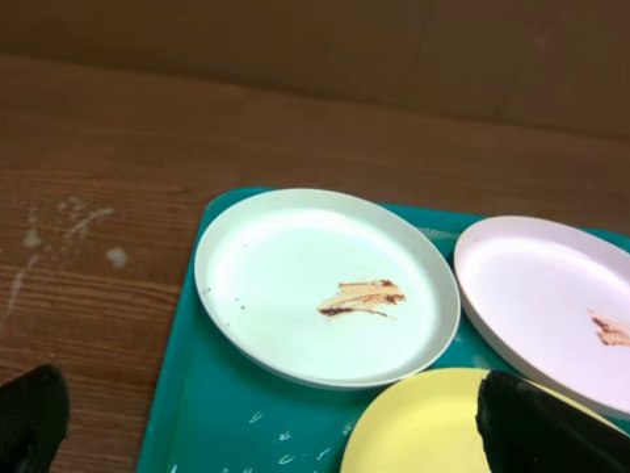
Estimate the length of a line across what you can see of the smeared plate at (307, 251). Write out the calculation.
Real size ≈ 18.5 cm
Edges: (197, 249), (455, 328)
Size in pixels = √((455 - 197)² + (328 - 249)²) = 270 px
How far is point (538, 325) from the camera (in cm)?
30.8
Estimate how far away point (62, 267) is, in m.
0.304
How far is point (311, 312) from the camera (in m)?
0.294
